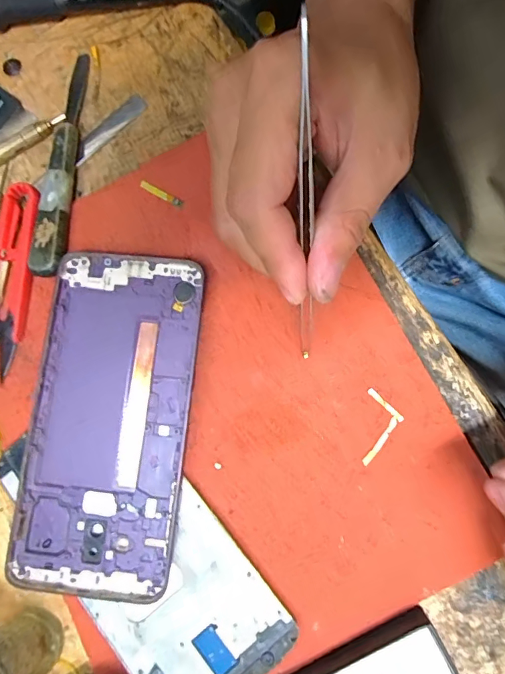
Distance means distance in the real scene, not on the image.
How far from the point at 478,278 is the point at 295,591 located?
274mm

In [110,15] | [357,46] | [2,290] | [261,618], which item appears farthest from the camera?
[110,15]

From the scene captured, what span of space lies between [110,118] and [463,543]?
28.3 cm

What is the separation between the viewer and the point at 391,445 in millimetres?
213

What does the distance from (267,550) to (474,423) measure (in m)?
0.12

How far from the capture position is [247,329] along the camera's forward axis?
228 millimetres

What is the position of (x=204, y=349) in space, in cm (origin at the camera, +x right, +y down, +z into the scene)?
(-2.4, 0.6, 22.8)

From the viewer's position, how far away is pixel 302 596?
208 millimetres

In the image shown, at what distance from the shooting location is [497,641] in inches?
7.99

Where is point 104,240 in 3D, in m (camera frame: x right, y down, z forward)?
(-0.078, -0.051, 0.237)

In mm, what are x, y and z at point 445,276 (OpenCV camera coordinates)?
(165, -51, 378)

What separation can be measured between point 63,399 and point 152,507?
0.221 ft

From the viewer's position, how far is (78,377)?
0.735 ft

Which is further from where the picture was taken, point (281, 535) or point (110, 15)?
point (110, 15)

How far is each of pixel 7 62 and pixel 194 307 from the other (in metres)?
0.19

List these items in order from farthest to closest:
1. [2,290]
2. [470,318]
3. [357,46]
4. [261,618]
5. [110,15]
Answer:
[470,318], [110,15], [2,290], [261,618], [357,46]

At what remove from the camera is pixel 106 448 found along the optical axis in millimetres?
219

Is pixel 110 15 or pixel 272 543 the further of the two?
pixel 110 15

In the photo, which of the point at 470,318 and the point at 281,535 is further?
the point at 470,318

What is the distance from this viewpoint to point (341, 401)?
0.22 m

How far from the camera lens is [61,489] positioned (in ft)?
0.70

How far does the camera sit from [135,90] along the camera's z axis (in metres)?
0.26

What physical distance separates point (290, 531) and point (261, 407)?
5.9 centimetres
